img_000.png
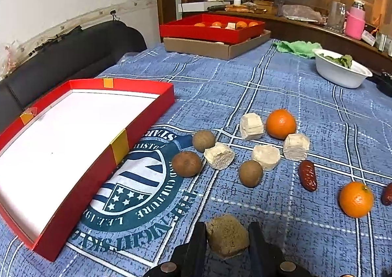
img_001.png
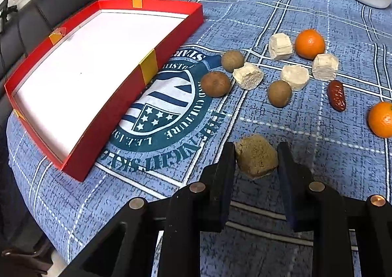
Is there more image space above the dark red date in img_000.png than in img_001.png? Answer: Yes.
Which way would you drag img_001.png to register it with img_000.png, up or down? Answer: Down.
